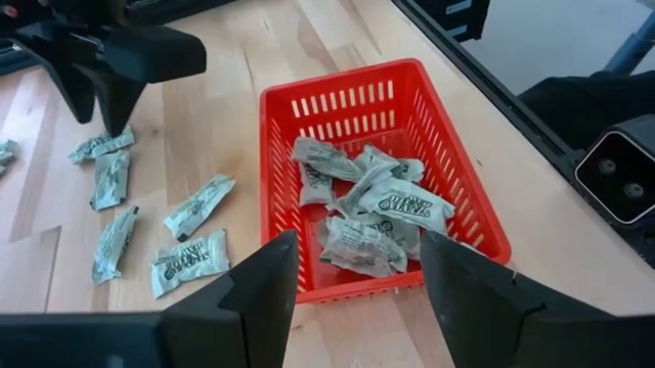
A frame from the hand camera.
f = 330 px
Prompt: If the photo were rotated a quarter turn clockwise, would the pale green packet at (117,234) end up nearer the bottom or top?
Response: Top.

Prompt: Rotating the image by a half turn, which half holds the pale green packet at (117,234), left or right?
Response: Right.

